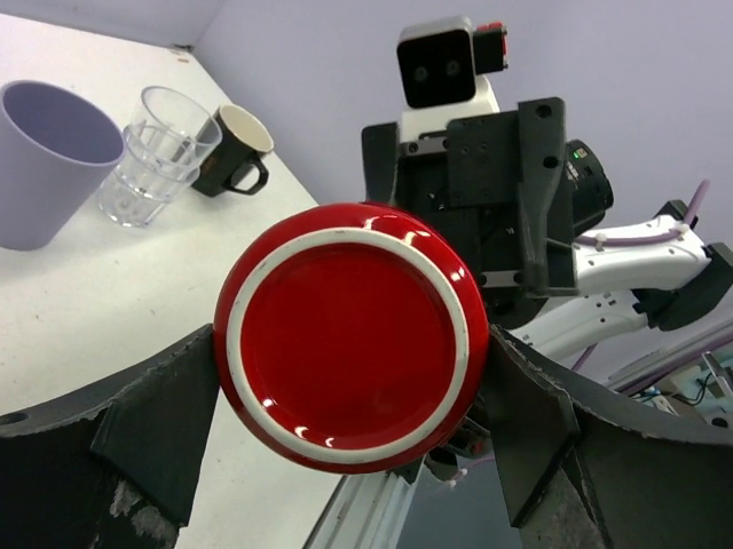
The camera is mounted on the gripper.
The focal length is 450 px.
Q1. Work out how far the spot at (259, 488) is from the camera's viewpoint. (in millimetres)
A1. 420

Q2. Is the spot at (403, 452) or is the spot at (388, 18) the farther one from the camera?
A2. spot at (388, 18)

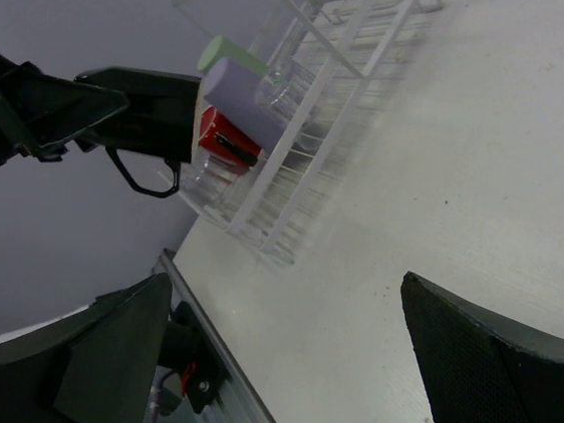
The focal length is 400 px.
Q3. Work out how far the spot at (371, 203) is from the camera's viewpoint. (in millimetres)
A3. 444

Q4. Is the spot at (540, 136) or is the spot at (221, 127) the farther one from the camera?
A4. spot at (221, 127)

